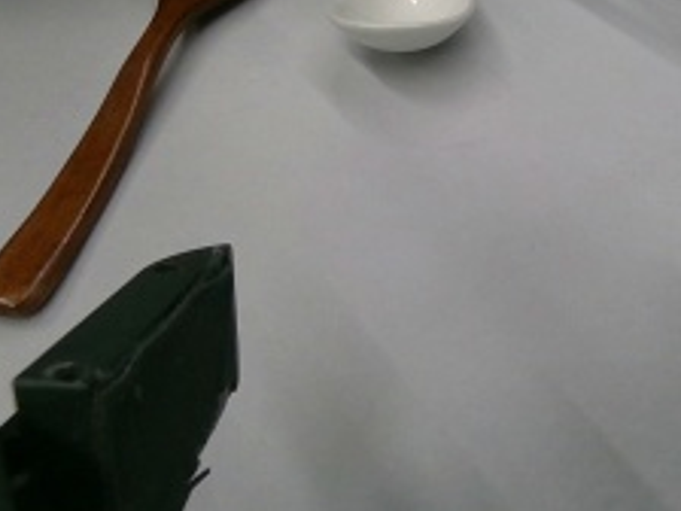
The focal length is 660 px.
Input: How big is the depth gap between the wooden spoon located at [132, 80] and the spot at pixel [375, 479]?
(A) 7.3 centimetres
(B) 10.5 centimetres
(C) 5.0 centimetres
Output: A
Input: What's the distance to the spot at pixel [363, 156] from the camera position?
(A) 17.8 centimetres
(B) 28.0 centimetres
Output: A
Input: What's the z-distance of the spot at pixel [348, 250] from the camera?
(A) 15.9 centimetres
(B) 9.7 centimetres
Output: A
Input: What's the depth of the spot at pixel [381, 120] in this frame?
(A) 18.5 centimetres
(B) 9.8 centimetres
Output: A
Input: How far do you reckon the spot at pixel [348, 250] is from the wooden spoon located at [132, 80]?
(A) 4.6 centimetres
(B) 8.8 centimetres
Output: B
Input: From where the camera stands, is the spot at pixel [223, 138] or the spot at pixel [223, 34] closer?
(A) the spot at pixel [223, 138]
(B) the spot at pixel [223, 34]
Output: A
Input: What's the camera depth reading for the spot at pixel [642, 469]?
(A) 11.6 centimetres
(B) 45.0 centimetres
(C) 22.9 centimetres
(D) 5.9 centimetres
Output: A
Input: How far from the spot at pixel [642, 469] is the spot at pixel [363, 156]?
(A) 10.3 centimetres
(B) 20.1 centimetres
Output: A
